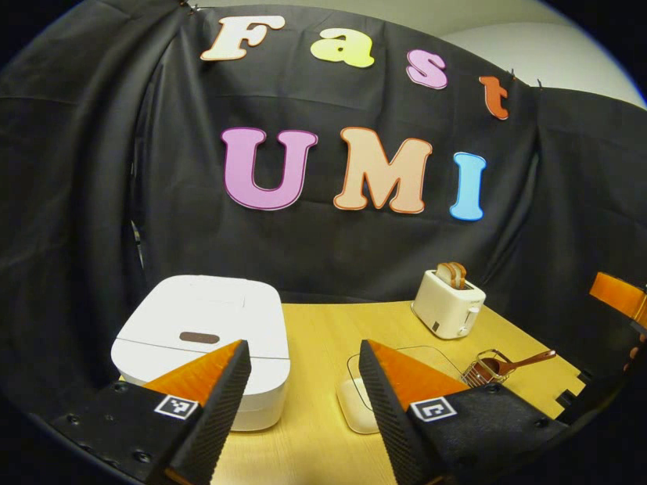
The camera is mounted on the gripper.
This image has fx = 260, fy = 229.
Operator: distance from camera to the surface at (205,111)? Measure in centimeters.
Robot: 61.3 centimetres
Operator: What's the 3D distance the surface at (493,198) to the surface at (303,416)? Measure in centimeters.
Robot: 91.7 centimetres
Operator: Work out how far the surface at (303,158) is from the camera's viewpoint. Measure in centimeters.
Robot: 69.9 centimetres
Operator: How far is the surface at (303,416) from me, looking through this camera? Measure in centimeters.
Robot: 33.0 centimetres
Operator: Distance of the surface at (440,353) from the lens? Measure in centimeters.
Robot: 52.6 centimetres
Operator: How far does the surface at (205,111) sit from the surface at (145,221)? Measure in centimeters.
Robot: 43.7 centimetres
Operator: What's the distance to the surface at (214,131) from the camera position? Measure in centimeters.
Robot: 64.6 centimetres
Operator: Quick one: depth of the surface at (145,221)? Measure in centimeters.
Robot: 62.6 centimetres
